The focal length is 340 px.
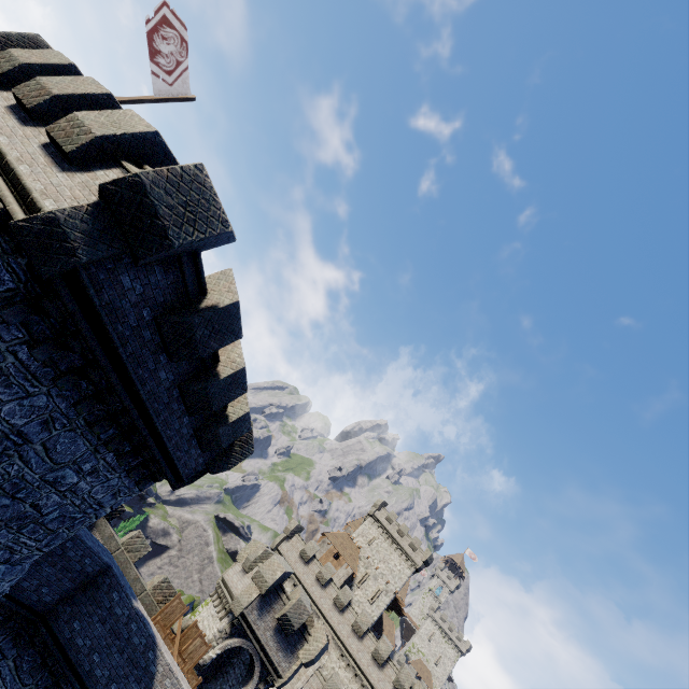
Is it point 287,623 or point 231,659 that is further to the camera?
point 231,659

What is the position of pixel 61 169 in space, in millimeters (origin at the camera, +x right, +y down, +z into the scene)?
(-5441, -3368, 6633)

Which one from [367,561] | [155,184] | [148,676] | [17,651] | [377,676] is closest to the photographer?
[155,184]

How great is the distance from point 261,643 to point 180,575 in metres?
61.6

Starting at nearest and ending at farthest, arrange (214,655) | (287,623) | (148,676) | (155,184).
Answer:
(155,184)
(148,676)
(214,655)
(287,623)

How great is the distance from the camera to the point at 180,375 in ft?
30.1

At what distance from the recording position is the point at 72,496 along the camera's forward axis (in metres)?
9.98

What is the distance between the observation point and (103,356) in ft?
24.1

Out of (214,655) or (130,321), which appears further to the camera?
(214,655)

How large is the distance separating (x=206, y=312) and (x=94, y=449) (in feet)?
17.7

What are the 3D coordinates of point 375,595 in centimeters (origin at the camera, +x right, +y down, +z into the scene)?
(439, 3596, 4928)

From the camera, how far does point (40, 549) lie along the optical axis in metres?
10.5

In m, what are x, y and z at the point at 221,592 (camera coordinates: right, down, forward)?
(-8.55, 17.21, 23.89)

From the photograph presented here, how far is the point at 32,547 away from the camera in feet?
33.4

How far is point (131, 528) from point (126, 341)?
70.4 m

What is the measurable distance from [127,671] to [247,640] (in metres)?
8.07

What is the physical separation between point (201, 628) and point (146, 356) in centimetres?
2233

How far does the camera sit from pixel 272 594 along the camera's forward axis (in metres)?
21.9

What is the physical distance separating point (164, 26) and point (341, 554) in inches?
2227

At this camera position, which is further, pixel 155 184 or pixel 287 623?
pixel 287 623

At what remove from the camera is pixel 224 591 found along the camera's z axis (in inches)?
914

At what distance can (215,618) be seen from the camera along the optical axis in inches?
850

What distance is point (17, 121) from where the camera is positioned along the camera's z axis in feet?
25.3
